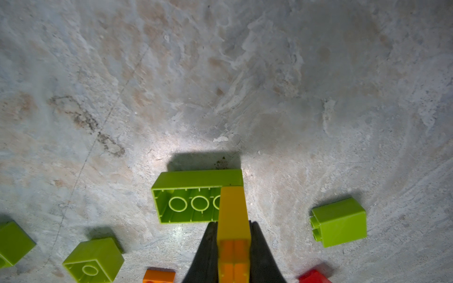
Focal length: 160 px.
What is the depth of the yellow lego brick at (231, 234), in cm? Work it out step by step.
True span ≈ 1.5 cm
Endpoints: (217, 234), (250, 234)
Span in pixels = 250 − 217 = 33 px
Depth = focal length × true span ÷ span in pixels = 160 × 1.5 ÷ 33 = 7.3 cm
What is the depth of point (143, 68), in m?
0.101
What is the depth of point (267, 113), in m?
0.116
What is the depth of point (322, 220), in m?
0.139
